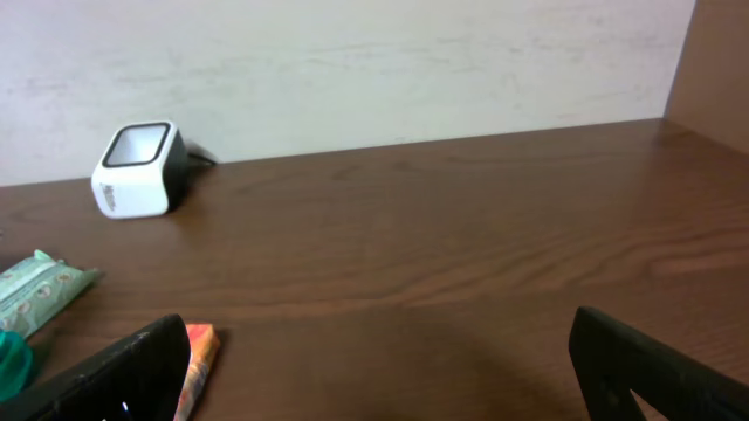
Q: left or right of the jaws: the bottle
Tell me briefly.
A: Left, judging by the image.
Q: How much reach is still needed along the approach axis to get level with the bottle? Tell me briefly.
A: Still 142mm.
